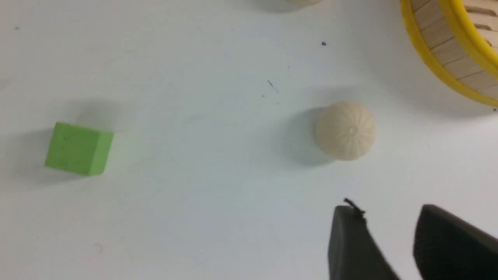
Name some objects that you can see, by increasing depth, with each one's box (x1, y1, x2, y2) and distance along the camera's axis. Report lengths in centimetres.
- green cube: [45, 122, 113, 175], 27.5 cm
- yellow wooden basket: [400, 0, 498, 106], 28.4 cm
- beige round object: [316, 102, 376, 161], 28.9 cm

